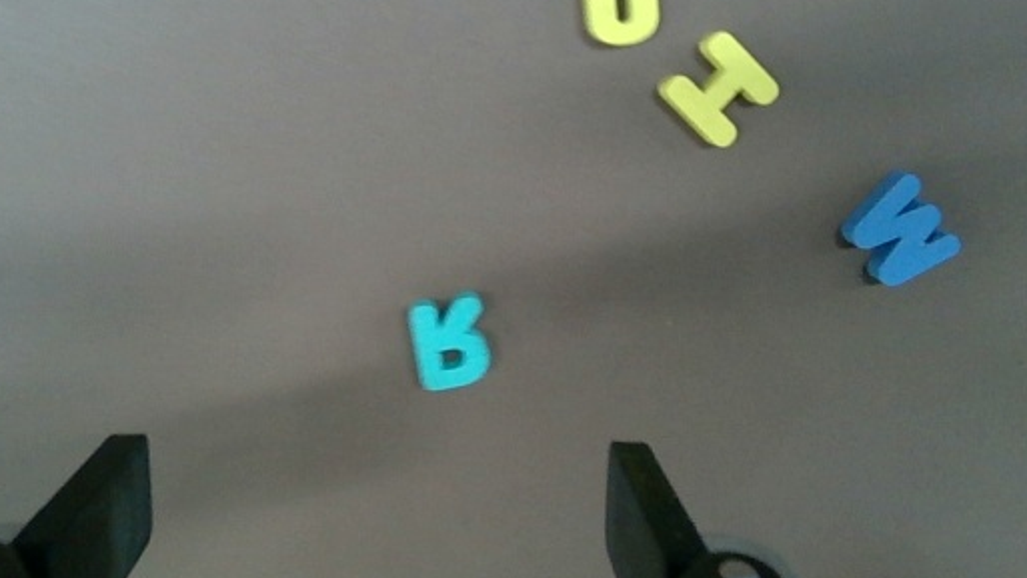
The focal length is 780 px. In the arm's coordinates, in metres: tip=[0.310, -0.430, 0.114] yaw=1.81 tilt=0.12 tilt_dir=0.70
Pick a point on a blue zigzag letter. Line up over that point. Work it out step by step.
Blue zigzag letter: pixel (891, 223)
Where the gripper would land: (382, 291)
Offset right in the image ≈ 0.186 m
Offset up in the image ≈ 0.021 m
Image right, in the arm's axes = (cos(yaw), sin(yaw)) = (cos(1.81), sin(1.81)) = (-0.237, 0.972)
Image up, in the arm's axes = (-sin(yaw), cos(yaw)) = (-0.972, -0.237)
Move = offset right * image right + offset up * image up = 0.186 * (-0.237, 0.972) + 0.021 * (-0.972, -0.237) = (-0.064, 0.176) m
Target = tip + move = (0.310, -0.430) + (-0.064, 0.176) = (0.246, -0.254) m
Length of the move = sqrt((-0.064)^2 + 0.176^2) = 0.187 m
Lined up already (within 0.02 m)? 0.187 >= 0.02, so no
